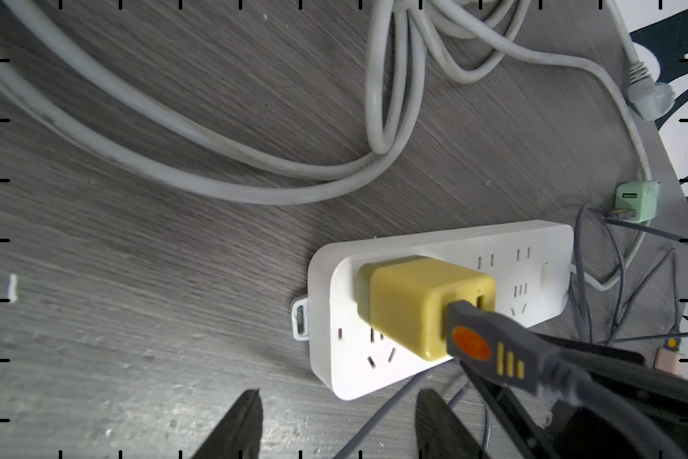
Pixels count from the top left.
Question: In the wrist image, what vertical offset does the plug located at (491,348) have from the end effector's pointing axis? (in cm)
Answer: Roughly 1.2 cm up.

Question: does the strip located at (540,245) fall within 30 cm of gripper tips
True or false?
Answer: true

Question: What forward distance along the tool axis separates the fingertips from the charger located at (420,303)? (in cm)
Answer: 2.3 cm forward.

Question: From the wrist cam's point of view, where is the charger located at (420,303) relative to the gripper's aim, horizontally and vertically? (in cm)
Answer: Roughly 3.2 cm to the right and 2.2 cm up.

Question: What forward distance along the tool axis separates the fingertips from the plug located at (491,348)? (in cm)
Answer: Roughly 1.2 cm.

